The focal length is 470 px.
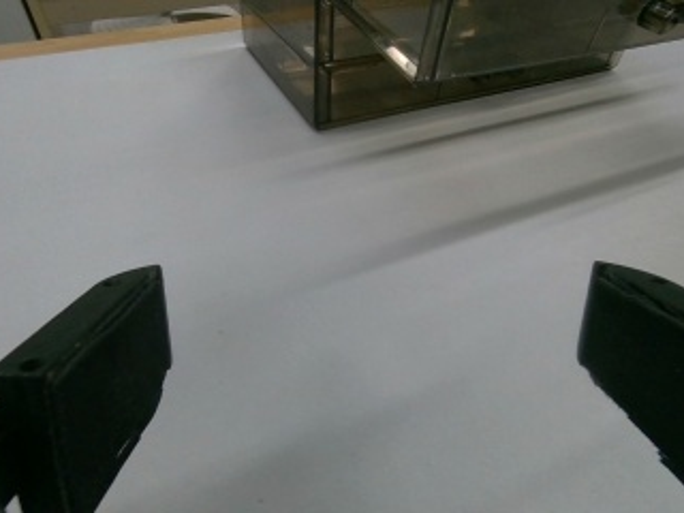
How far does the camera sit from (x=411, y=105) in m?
0.28

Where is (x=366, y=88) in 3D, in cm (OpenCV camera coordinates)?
(1.3, -9.2, 25.3)

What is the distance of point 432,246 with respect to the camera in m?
0.20

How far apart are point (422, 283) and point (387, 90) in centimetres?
12.9

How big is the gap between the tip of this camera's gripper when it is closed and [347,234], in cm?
9.1

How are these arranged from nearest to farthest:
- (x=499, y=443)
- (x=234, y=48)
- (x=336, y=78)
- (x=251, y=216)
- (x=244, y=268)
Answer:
(x=499, y=443), (x=244, y=268), (x=251, y=216), (x=336, y=78), (x=234, y=48)

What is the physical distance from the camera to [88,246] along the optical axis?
0.19m

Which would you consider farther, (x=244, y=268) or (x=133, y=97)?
(x=133, y=97)

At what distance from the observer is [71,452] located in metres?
0.06

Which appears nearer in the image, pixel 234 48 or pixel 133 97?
pixel 133 97

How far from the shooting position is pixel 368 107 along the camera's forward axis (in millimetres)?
263

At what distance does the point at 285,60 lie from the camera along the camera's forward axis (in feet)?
0.87

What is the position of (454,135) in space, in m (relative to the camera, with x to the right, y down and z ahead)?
(0.063, -0.068, 0.264)

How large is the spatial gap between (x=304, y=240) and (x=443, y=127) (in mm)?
125

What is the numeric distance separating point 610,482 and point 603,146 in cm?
19.4

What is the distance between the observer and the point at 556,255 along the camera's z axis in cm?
19.9

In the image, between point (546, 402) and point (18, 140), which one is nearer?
point (546, 402)

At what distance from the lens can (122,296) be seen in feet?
0.25

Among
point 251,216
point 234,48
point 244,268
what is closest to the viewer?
point 244,268

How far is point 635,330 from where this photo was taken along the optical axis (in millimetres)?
80

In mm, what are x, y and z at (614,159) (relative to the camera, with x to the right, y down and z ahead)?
(147, -53, 255)

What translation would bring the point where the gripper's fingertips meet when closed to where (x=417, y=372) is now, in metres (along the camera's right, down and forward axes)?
(0.020, 0.031, 0.042)

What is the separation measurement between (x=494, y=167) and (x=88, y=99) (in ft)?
0.79

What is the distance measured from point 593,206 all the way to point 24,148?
28.9cm

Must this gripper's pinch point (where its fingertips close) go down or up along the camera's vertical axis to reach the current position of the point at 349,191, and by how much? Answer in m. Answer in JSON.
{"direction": "up", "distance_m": 0.039}

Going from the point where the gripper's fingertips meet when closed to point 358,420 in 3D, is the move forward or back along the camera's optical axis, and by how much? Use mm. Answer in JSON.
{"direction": "forward", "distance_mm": 29}

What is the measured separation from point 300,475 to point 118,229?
0.429 ft
